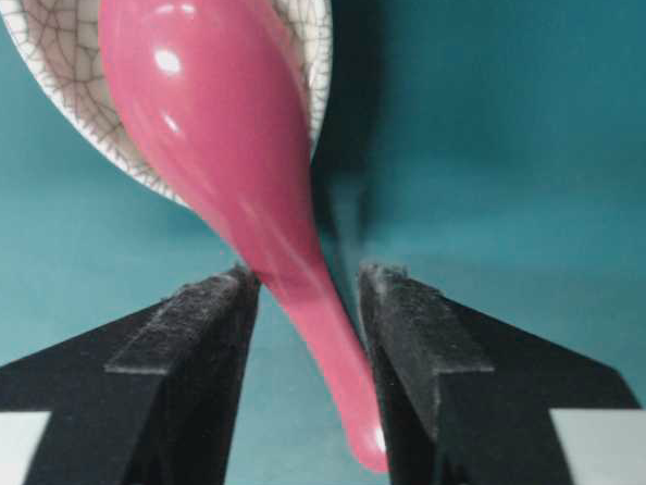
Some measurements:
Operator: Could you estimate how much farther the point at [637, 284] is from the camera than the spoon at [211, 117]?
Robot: 1.4 in
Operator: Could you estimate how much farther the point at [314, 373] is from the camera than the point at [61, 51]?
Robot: 2.0 in
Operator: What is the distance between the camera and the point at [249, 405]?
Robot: 7.8 in
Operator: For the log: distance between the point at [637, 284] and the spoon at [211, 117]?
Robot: 4.9 in
